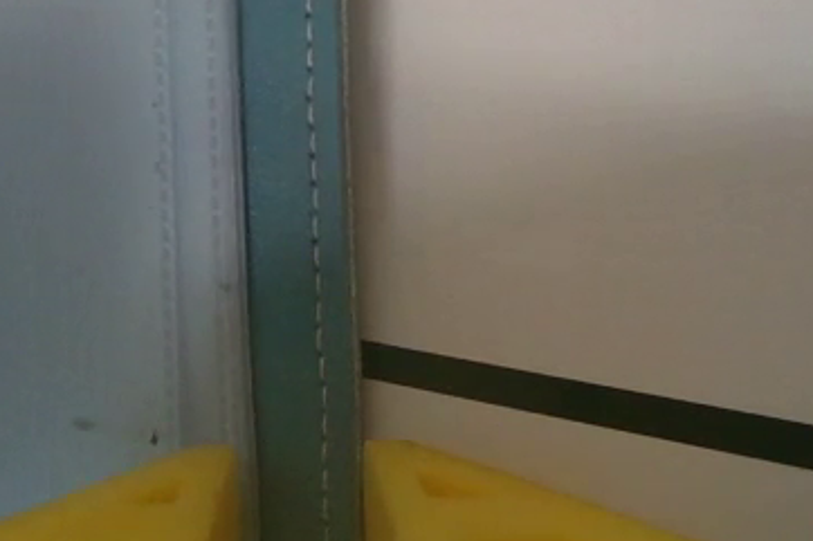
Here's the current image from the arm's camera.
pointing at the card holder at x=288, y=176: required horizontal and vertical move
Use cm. 0.1 cm left, 3.0 cm up
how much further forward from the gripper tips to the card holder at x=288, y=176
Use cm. 1.4 cm
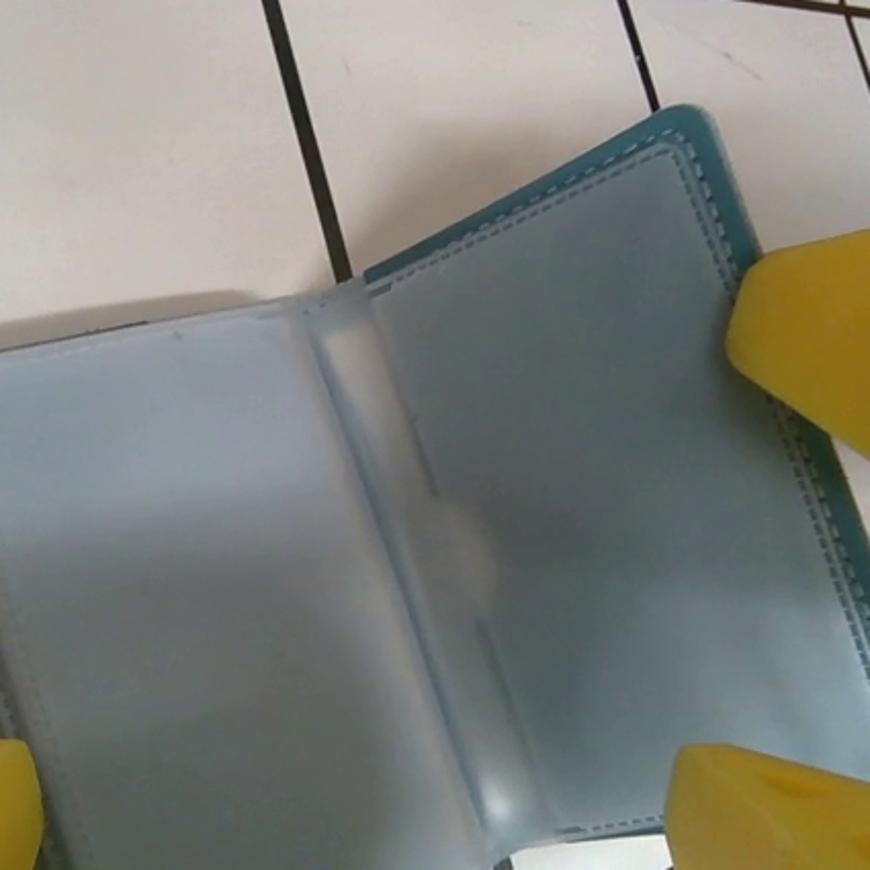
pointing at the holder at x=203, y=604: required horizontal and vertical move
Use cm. 2.1 cm left, 0.7 cm up
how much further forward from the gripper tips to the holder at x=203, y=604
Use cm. 2.5 cm
